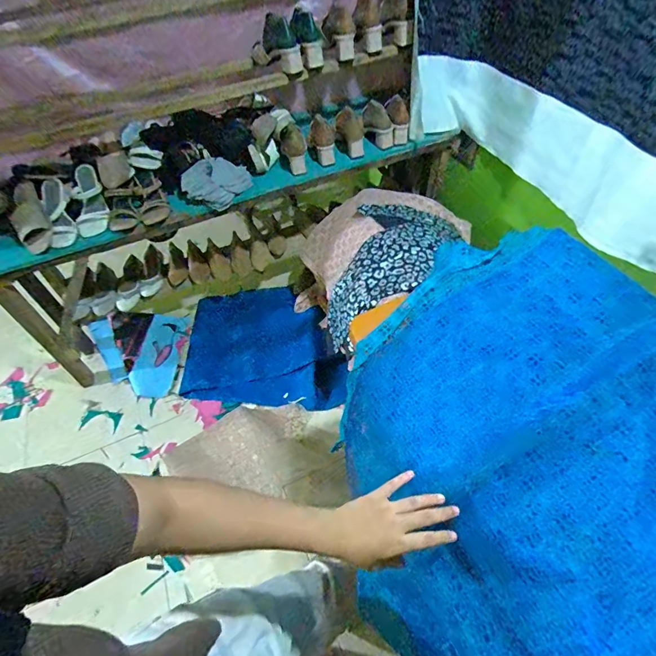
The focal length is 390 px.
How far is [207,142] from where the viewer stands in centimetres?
126.4

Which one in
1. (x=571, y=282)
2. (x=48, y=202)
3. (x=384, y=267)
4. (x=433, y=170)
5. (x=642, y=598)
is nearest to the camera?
(x=642, y=598)

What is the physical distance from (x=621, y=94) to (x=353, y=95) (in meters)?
0.72

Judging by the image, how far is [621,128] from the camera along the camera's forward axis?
0.81m

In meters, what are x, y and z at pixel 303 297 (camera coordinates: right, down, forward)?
(-0.100, -0.123, 1.580)

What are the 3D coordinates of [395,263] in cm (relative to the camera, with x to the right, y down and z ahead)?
(17.8, -16.9, 101.1)

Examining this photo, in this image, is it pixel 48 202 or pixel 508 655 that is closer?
pixel 508 655

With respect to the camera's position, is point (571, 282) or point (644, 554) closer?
point (644, 554)

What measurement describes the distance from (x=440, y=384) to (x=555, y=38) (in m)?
0.93

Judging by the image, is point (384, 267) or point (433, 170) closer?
point (384, 267)

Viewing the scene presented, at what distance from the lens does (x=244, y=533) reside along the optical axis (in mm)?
369

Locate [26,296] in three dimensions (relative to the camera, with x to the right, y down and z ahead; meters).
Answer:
(-0.951, -0.100, 1.215)

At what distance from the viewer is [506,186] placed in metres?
1.34

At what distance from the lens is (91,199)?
1121mm

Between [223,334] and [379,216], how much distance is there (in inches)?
31.71

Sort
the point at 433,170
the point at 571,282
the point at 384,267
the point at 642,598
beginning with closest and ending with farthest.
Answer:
the point at 642,598 → the point at 571,282 → the point at 384,267 → the point at 433,170

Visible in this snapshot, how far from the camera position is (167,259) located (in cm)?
155.5

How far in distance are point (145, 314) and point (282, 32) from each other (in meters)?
1.17

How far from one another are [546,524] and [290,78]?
3.920ft

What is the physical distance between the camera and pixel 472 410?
561mm

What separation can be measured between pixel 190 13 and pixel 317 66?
0.41 metres

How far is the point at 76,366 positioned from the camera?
1342 mm

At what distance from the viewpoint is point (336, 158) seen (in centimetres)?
121.0
